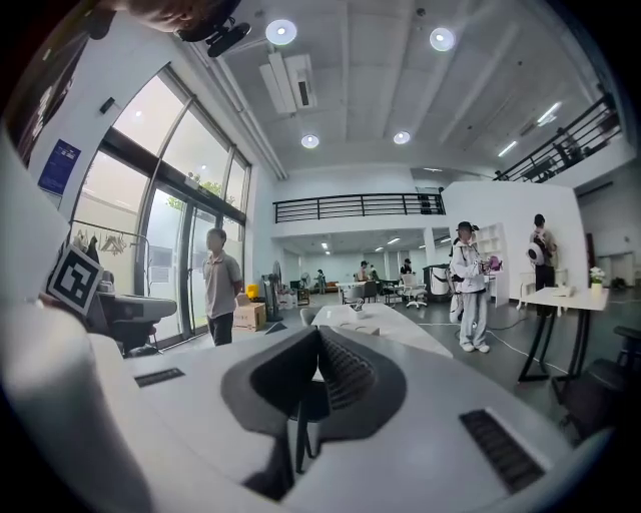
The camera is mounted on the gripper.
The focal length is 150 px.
Give a pixel on any table, and its distance along the optical axis in feet. (Use "null" if it's out of view.) (379, 323), 3.0 feet
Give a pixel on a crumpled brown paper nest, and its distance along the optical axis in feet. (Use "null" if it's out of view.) null
